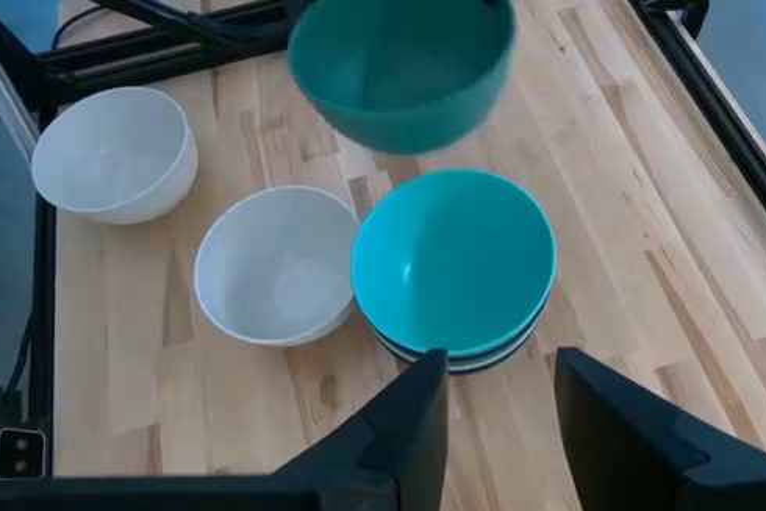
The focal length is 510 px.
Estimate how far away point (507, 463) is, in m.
0.44
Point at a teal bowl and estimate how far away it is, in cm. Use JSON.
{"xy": [399, 61], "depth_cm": 36.5}
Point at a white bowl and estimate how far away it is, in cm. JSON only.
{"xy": [114, 153], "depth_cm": 55.3}
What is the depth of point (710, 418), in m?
0.45
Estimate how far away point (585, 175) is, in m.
0.56
